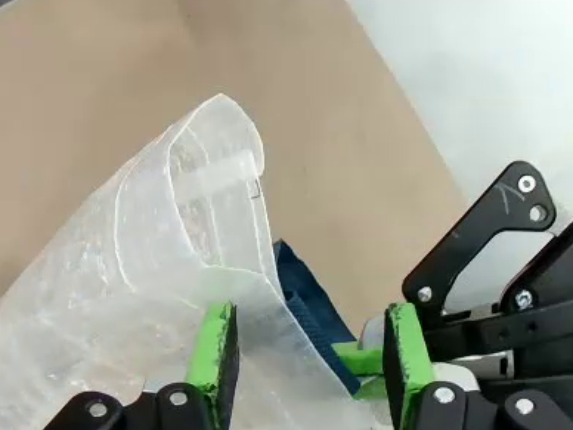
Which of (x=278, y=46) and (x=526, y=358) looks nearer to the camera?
(x=526, y=358)

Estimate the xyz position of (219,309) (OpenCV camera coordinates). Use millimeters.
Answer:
(-18, 26, 144)

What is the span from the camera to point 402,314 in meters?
0.140

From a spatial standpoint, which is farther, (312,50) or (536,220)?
(312,50)

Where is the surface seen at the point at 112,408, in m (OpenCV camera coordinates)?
(-0.034, 0.039, 0.098)

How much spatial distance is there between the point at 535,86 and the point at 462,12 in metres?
0.245

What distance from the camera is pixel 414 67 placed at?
1.254 meters

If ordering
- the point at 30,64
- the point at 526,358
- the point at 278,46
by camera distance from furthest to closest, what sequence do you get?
the point at 278,46, the point at 30,64, the point at 526,358

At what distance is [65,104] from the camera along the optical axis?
0.356 m

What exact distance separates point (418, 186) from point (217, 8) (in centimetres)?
41.0

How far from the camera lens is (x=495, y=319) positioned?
156mm

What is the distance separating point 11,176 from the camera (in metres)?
0.322

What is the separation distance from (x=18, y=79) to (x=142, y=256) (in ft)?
0.831

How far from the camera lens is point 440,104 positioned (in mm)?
1281

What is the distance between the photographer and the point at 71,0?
1.188ft

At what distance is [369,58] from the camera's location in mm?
741

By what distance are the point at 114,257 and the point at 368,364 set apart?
0.089 m
